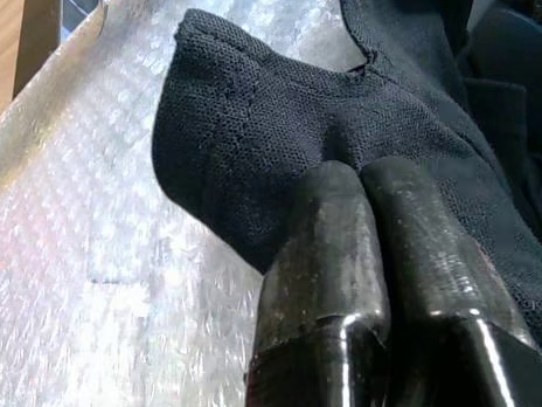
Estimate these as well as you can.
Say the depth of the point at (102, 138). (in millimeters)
185

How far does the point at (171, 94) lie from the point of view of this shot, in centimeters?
10.5

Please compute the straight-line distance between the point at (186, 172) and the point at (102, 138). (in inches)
3.5

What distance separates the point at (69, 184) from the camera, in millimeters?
185

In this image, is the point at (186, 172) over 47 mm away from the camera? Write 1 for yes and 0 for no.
1

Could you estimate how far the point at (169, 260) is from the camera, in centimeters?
13.2

